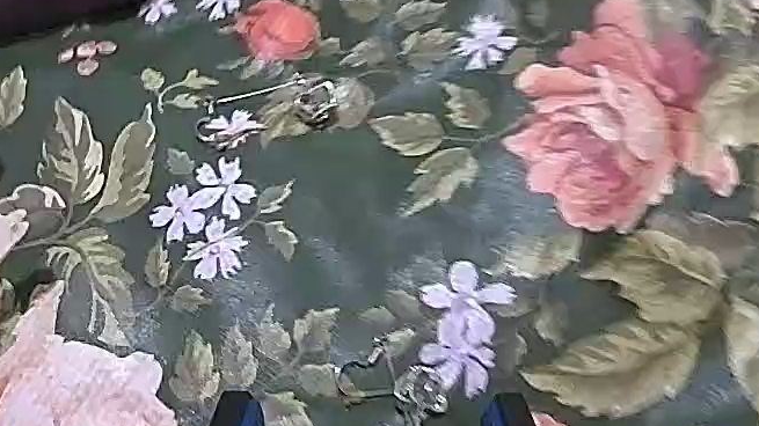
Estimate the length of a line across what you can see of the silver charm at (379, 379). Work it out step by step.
Physical span ≈ 2.1 cm
Edge pixels: (350, 360), (434, 416)
Span in pixels = √((434 − 350)² + (416 − 360)²) = 101 px
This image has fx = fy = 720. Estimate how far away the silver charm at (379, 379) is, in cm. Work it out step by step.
Distance = focal length × physical span / span in pixels = 720 × 2.1 / 101 = 15.0 cm
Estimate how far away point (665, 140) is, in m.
0.148
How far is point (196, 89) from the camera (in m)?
0.172
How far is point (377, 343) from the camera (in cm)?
14.7
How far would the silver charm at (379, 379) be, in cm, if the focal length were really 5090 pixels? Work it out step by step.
Distance = focal length × physical span / span in pixels = 5090 × 2.1 / 101 = 105.8 cm
